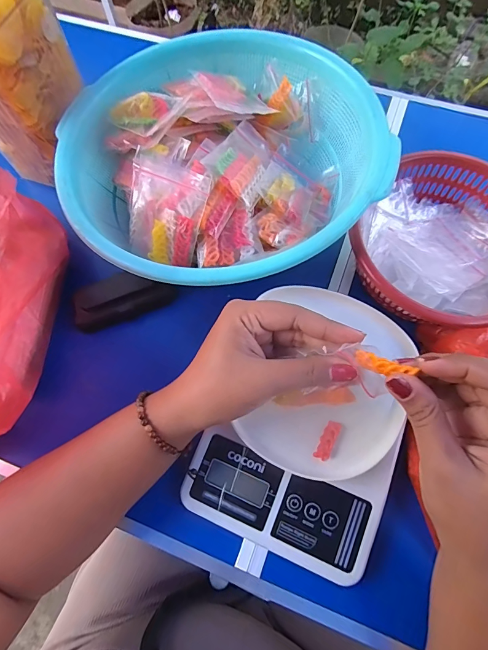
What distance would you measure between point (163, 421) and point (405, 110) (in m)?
0.494

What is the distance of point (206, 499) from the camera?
302mm

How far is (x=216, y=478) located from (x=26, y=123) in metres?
0.396

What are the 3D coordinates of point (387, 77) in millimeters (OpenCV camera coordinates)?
(392, -675, 970)

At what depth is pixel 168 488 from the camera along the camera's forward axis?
308 millimetres

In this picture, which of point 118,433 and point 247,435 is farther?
point 247,435

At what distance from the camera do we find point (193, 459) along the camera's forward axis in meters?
0.312

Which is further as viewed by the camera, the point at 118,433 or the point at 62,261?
the point at 62,261

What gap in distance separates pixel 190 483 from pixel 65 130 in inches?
14.13

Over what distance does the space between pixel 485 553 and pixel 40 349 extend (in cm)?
38.5

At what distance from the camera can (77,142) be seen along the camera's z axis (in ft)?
1.160

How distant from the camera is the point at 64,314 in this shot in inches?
14.74

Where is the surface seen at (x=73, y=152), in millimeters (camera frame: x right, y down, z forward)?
(-167, -169, 348)

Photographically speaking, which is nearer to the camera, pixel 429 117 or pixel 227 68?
pixel 227 68

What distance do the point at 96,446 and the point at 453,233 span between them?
15.13 inches

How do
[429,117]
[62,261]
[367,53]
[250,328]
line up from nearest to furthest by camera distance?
1. [250,328]
2. [62,261]
3. [429,117]
4. [367,53]

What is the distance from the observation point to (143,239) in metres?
0.334

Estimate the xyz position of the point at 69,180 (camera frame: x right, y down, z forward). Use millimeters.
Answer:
(-163, -135, 332)

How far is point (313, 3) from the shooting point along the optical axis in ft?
4.679

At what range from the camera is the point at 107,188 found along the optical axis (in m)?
0.387

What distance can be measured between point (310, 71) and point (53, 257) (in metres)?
0.334

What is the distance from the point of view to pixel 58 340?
0.368m

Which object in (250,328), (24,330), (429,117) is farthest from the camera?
(429,117)
